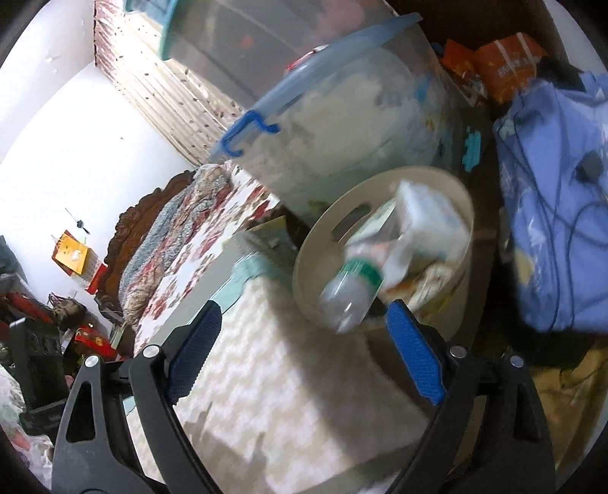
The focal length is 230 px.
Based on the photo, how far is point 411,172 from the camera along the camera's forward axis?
264mm

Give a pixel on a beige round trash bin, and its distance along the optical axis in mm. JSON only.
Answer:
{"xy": [316, 266], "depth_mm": 309}

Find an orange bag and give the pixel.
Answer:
(505, 68)

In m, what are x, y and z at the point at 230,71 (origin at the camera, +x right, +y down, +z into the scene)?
(-0.144, -0.341, 0.351)

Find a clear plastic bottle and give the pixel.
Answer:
(349,295)

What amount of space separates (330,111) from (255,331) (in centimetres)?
28.6

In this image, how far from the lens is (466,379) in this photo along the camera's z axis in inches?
2.08

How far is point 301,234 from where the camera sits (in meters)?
0.715

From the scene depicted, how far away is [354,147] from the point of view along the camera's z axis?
0.309 m

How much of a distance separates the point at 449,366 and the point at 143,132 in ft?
9.446

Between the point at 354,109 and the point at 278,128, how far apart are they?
116 mm

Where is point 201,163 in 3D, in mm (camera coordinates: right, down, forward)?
(-1068, -851, 2197)

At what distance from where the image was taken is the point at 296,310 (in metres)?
0.275

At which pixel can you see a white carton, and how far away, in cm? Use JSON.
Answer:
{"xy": [429, 224], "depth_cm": 17.9}

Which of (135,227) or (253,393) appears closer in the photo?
(253,393)

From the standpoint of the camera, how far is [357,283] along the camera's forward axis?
182mm

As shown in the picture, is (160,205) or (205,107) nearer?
(205,107)

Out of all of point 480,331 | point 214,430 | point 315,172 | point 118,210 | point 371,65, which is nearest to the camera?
point 214,430

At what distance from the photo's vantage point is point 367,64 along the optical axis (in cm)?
21.1

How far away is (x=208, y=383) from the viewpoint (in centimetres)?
23.9

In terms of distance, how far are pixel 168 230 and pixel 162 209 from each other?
38.9 centimetres
